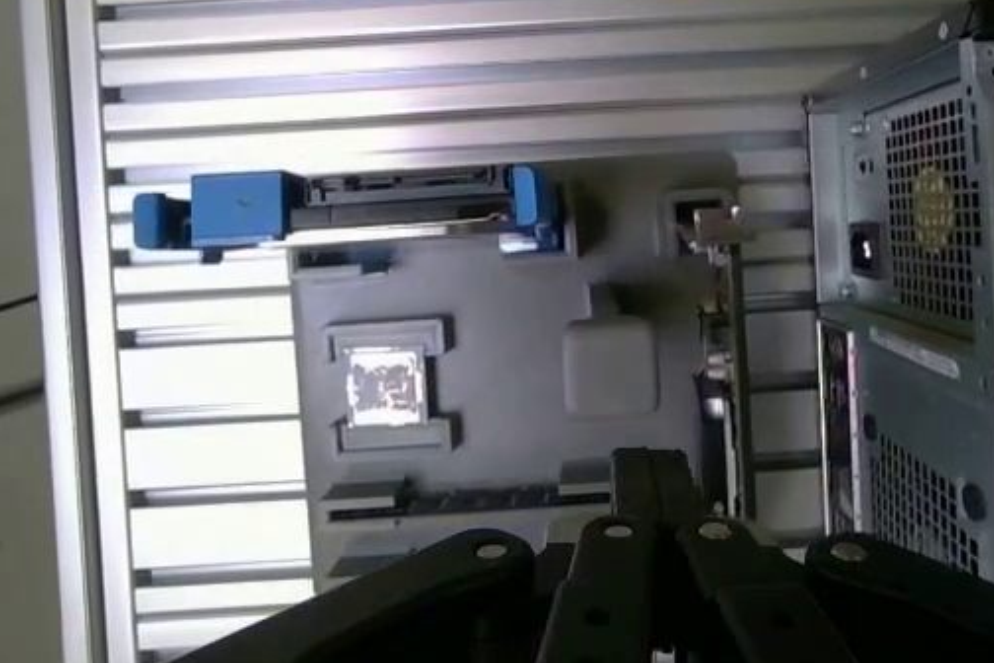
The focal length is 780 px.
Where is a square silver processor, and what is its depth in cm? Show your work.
Pixel: (385, 383)
Edges: (346, 386), (426, 386)
Size in the image = 426 - 346 = 80 px
Actual size: about 3.7 cm
Depth = focal length * actual size / size in the image = 780 * 3.7 / 80 = 36.1 cm
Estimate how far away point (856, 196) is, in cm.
35.0
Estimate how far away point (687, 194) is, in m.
0.34
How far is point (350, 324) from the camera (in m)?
0.36
